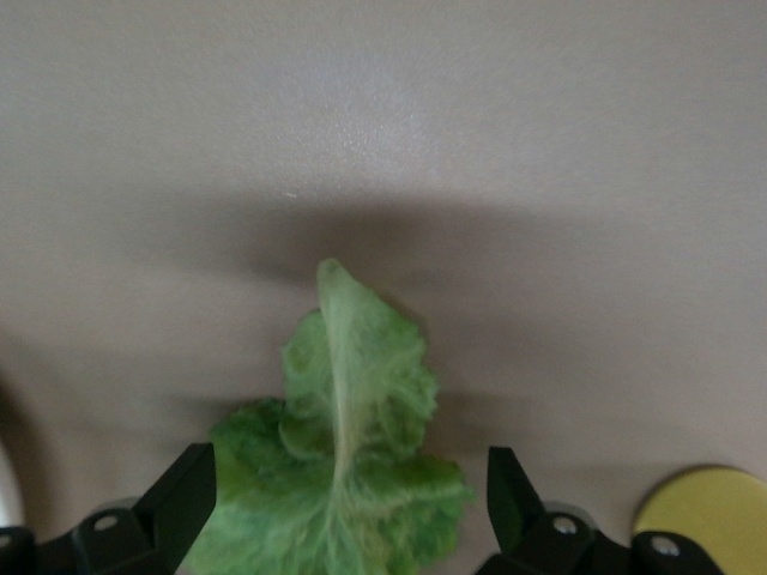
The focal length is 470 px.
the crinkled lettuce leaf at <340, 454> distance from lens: 17.6 cm
